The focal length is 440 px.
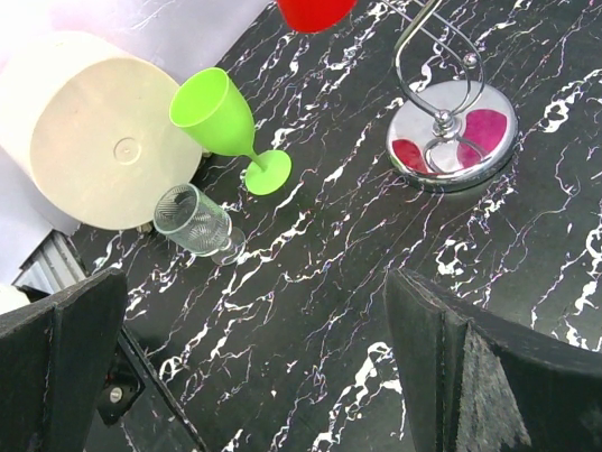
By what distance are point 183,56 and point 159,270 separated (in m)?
0.41

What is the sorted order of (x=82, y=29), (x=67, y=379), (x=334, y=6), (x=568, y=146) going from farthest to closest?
(x=82, y=29) → (x=568, y=146) → (x=334, y=6) → (x=67, y=379)

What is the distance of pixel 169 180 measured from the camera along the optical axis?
2.107 ft

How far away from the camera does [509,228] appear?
17.74 inches

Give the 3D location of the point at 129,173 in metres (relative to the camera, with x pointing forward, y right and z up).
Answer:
(0.588, -0.234, 0.072)

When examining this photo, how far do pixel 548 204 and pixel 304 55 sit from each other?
1.444ft

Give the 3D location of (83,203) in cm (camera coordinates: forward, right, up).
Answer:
(56.0, -28.4, 2.9)

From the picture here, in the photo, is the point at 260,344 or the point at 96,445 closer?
the point at 260,344

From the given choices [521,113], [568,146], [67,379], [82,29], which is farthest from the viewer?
[82,29]

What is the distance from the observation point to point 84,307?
11.0 cm

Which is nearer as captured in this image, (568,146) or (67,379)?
(67,379)

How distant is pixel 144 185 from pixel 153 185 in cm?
1.4

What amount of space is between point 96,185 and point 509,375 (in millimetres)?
578

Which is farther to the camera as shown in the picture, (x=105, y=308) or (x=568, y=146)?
(x=568, y=146)

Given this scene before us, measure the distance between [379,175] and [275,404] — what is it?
0.956 ft

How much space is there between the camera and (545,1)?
0.56 m

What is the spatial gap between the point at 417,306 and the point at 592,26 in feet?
1.82

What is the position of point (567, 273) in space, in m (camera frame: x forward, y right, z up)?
(0.410, 0.242, -0.043)

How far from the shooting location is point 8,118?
52.9cm

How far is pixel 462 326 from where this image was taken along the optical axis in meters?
0.09

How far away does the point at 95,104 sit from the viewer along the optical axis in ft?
1.70

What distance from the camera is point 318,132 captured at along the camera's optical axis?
622 mm

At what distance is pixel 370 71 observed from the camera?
0.63m
